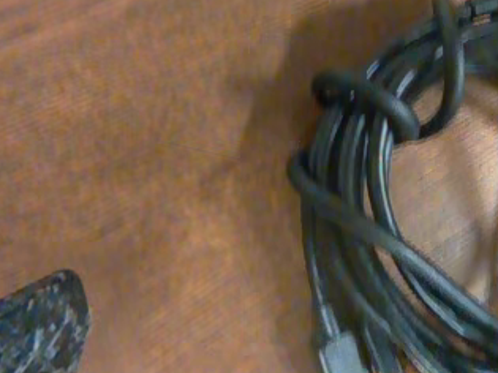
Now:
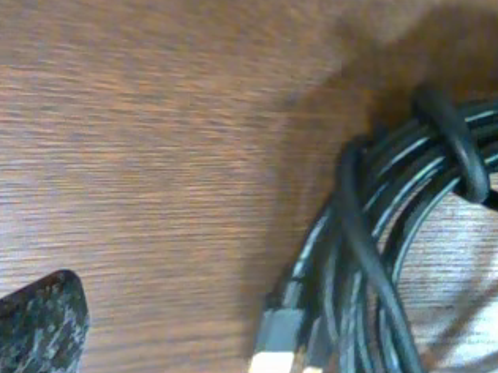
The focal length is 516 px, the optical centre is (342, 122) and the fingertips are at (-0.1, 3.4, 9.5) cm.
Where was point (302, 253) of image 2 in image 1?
[317, 280]
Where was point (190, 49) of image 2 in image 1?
[120, 172]
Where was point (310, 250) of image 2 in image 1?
[321, 272]
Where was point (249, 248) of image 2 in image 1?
[271, 311]
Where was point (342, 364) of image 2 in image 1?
[413, 353]
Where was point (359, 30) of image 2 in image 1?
[247, 77]
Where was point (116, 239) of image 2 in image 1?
out of view
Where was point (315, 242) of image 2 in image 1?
[320, 262]
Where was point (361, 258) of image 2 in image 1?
[355, 230]
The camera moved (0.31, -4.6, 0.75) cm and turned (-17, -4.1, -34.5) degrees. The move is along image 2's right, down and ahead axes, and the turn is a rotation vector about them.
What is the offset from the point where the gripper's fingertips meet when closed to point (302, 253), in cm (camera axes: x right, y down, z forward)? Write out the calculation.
Same point in image 1: (317, 280)
Lens distortion: small
Corrected for the turn = (317, 280) rotated by (17, 4.1, 34.5) degrees = (315, 101)
Shift in y = 101 - 253 = -152 px
Pixels from centre = 101 - 122 = -21 px
Depth = (focal length * move down - pixels from centre * move ahead) / shift = (516 * (-4.6) - (-21) * 0.75) / (-152) = (-2373.6 - (-15.75)) / (-152) = -2357.85 / (-152) = 15.5 cm
Right of the camera = (x - centre x) * depth / focal length = (302 - 342) * 15.5 / 516 = -1.2 cm
Down from the camera = (y - centre y) * depth / focal length = (253 - 122) * 15.5 / 516 = 3.9 cm
From the fingertips = (right, down, depth) - fingertips = (-1.2, 3.9, 15.5) - (-0.1, 3.4, 9.5) = (-1.1, 0.5, 6.0) cm
Between the fingers? no
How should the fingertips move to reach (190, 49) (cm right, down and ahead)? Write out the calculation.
Same point in image 1: (120, 172)
Lens distortion: small
Corrected for the turn = (120, 172) rotated by (17, 4.1, 34.5) degrees = (207, -101)
Shift in y = -101 - 49 = -150 px
Pixels from centre = -101 - 122 = -223 px
Depth = (focal length * move down - pixels from centre * move ahead) / shift = (516 * (-4.6) - (-223) * 0.75) / (-150) = (-2373.6 - (-167.25)) / (-150) = -2206.35 / (-150) = 14.7 cm
Right of the camera = (x - centre x) * depth / focal length = (190 - 342) * 14.7 / 516 = -4.3 cm
Down from the camera = (y - centre y) * depth / focal length = (49 - 122) * 14.7 / 516 = -2.1 cm
From the fingertips = (right, down, depth) - fingertips = (-4.3, -2.1, 14.7) - (-0.1, 3.4, 9.5) = (-4.2, -5.5, 5.2) cm
Between the fingers? no
